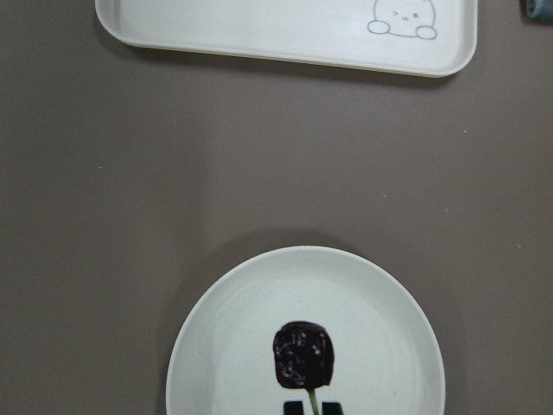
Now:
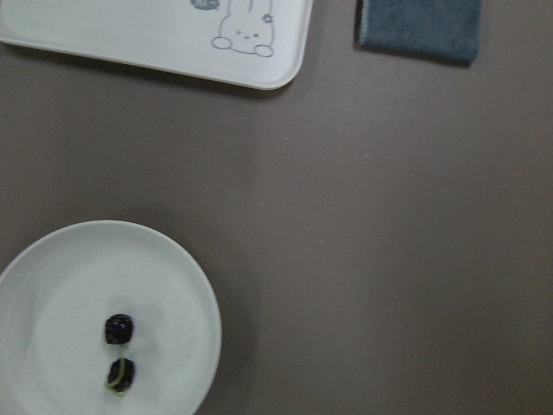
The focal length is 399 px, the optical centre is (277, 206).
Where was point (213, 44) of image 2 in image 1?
[369, 29]
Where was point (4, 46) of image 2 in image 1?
[128, 49]
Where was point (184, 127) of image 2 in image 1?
[349, 128]
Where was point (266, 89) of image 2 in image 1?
[438, 76]
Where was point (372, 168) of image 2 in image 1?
out of view
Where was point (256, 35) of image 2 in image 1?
[415, 14]
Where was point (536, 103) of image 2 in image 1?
out of view
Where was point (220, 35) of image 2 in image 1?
[375, 18]
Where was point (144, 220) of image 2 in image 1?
[320, 240]
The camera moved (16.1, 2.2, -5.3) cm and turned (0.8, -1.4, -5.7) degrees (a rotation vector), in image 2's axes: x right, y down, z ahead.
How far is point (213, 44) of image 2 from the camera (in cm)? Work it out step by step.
In image 1: (369, 29)
Lens distortion: small
Without the rotation = (369, 29) rotated by (-0.8, 1.4, 5.7) degrees = (396, 45)
Parallax in x = 396 - 213 = 183 px
Pixels from centre = 396 - 277 = 119 px
Depth = (focal length * move right - pixels from centre * move ahead) / parallax = (399 * 16.1 - 119 * (-5.3)) / 183 = (6423.9 - (-630.7)) / 183 = 7054.6 / 183 = 38.5 cm
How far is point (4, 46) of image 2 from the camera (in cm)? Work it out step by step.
In image 1: (128, 49)
Lens distortion: small
Without the rotation = (128, 49) rotated by (-0.8, 1.4, 5.7) degrees = (156, 43)
Parallax in x = 156 - 4 = 152 px
Pixels from centre = 156 - 277 = -121 px
Depth = (focal length * move right - pixels from centre * move ahead) / parallax = (399 * 16.1 - (-121) * (-5.3)) / 152 = (6423.9 - 641.3) / 152 = 5782.6 / 152 = 38.0 cm
